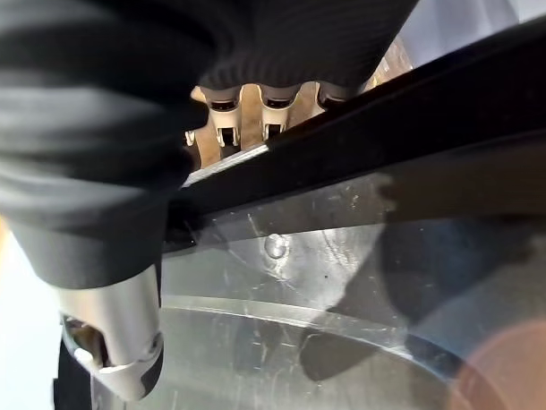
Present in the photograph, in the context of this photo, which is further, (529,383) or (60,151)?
(529,383)

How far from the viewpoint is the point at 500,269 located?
0.300ft

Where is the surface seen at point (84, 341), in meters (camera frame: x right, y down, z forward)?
(-0.046, 0.033, 0.066)

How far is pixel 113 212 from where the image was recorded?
51mm

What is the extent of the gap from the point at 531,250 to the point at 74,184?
121 millimetres

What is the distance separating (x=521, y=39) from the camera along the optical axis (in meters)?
0.07

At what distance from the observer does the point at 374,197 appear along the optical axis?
0.12 metres

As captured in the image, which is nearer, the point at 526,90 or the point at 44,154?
the point at 44,154

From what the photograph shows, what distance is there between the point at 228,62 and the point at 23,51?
41 millimetres

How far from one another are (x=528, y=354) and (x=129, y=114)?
121 millimetres

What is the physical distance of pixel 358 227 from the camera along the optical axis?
0.12 meters

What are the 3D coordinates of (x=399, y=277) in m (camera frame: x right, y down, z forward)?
(0.047, 0.027, 0.106)

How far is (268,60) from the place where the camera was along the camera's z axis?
75mm

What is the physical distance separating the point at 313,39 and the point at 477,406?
0.12m

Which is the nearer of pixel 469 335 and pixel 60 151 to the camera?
pixel 60 151

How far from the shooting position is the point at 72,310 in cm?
6.1

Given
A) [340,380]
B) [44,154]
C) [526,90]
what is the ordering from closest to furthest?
[44,154], [526,90], [340,380]

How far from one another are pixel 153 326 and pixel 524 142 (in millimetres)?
127

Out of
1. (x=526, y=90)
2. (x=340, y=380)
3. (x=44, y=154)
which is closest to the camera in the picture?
(x=44, y=154)

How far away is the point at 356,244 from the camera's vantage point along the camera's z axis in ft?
0.39

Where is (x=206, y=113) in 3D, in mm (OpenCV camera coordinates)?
(-15, -20, 64)

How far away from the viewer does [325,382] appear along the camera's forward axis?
4.39 inches
